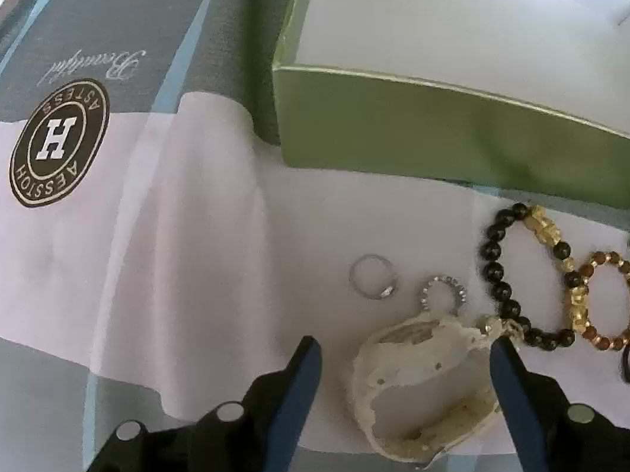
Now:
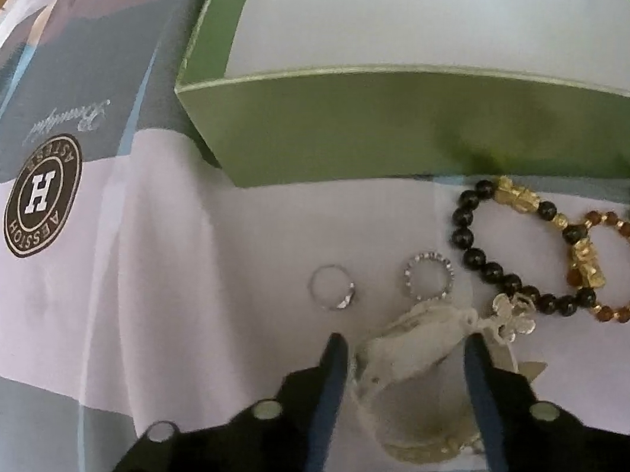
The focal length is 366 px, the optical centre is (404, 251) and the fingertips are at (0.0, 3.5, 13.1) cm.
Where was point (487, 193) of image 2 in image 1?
[520, 215]
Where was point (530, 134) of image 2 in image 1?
[558, 162]
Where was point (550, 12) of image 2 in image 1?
[584, 42]
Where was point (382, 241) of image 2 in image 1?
[424, 239]
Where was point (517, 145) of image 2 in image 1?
[546, 169]
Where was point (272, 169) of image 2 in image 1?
[330, 155]
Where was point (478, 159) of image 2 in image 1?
[513, 175]
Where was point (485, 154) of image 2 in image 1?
[519, 172]
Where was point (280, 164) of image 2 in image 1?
[340, 152]
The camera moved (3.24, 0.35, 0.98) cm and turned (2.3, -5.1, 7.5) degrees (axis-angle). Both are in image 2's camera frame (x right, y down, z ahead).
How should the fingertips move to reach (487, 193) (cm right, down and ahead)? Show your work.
Match in image 1: (520, 215)
Lens distortion: small
Without the rotation = (520, 215) rotated by (-2.3, 5.1, -7.5) degrees = (551, 211)
Disparity in x = 551 - 487 = 64 px
Pixels from centre = 551 - 404 = 147 px
Depth = (focal length * move right - pixels from centre * move ahead) / disparity = (366 * 3.24 - 147 * 0.98) / 64 = (1185.84 - 144.06) / 64 = 1041.78 / 64 = 16.3 cm
Right of the camera = (x - centre x) * depth / focal length = (487 - 404) * 16.3 / 366 = 3.7 cm
Down from the camera = (y - centre y) * depth / focal length = (193 - 251) * 16.3 / 366 = -2.6 cm
Offset = (right, down, depth) - fingertips = (3.7, -2.6, 16.3) - (0.0, 3.5, 13.1) = (3.7, -6.1, 3.2) cm
If I closed now, would that point be between the fingertips? no
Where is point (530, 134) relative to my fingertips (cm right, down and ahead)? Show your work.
Match in image 1: (558, 162)
Lens distortion: too large to triangulate
Depth by eye ≈ 13.8 cm
Right of the camera ≈ 5.2 cm
Down from the camera ≈ -4.8 cm
Offset = (right, down, depth) - fingertips = (5.2, -4.8, 13.8) - (0.0, 3.5, 13.1) = (5.2, -8.3, 0.7) cm
If I closed now, would that point be between the fingertips? no
